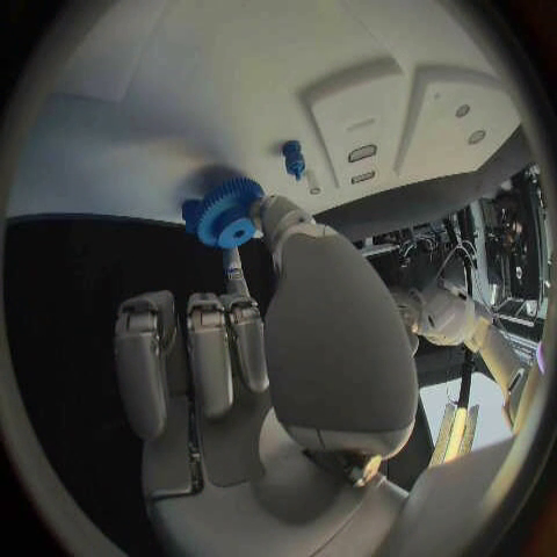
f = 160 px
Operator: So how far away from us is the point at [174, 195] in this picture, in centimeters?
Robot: About 11.1 centimeters.
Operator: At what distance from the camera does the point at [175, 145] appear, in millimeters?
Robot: About 68 millimeters.
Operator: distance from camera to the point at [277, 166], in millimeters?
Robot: I'd say 115 millimeters.
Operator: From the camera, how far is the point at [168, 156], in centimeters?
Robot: Estimated at 7.3 centimeters.
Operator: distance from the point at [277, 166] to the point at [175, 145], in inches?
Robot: Roughly 3.0 inches in a straight line.
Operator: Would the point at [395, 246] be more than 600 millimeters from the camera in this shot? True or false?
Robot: True
